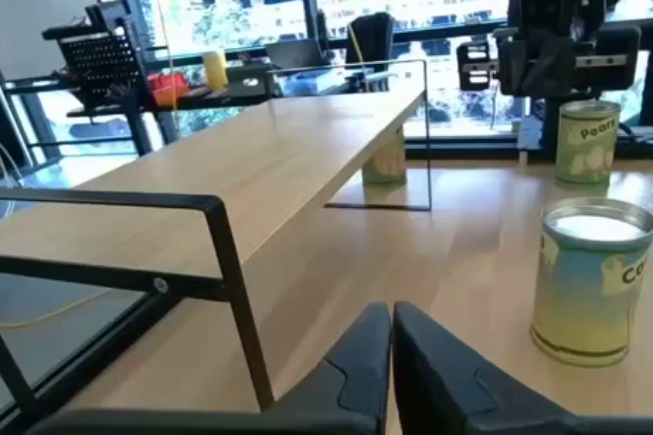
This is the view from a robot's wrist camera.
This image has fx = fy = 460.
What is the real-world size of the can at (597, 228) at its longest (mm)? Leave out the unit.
116
